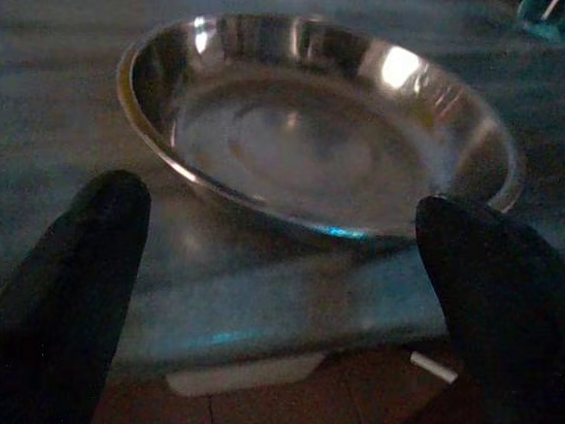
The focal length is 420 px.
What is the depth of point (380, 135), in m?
0.19
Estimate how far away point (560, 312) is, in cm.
6.1
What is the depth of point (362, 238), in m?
0.12
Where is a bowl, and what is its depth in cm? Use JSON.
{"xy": [318, 127], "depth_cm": 18.6}
